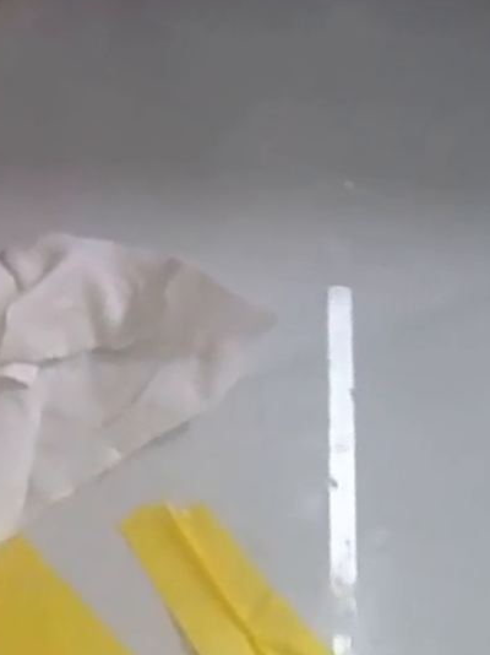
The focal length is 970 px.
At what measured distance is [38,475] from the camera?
0.561 ft

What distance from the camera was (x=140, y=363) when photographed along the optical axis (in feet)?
0.570

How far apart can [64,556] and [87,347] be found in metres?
0.036

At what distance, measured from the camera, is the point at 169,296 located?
0.173 metres

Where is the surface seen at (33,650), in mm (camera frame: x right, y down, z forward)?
(-35, 53, 165)

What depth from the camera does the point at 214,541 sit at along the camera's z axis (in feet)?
0.558

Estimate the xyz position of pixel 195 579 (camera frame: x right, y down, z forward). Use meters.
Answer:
(-0.009, 0.042, 0.168)

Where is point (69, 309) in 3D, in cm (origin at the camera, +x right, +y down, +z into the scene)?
(-3.2, -0.3, 17.2)

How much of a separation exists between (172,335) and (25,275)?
0.093 feet

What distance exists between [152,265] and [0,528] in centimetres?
5.2

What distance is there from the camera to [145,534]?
0.169m

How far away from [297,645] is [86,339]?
63 mm

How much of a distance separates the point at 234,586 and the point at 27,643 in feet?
0.117

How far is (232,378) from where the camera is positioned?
17.2 cm

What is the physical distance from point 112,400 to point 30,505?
0.075 feet

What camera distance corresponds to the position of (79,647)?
6.52 inches

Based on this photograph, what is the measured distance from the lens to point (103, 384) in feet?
0.571

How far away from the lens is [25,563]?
0.168 m
